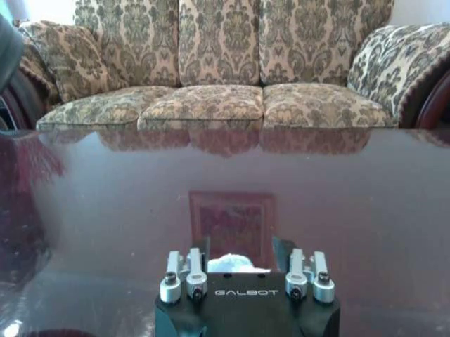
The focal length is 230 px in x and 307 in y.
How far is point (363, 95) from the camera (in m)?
1.123
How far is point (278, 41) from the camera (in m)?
1.379
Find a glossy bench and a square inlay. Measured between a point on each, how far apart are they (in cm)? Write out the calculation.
Glossy bench: pixel (351, 211), depth ≈ 32.7 cm
Square inlay: pixel (231, 217), depth ≈ 33.0 cm
Offset across the image ≈ 17.1 cm
Depth offset = 33.0 - 32.7 = 0.3 cm
Straight-line distance = sqrt(offset across the image^2 + depth offset^2) = sqrt(17.1^2 + 0.3^2) = 17.1 cm
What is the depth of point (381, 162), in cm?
44.4
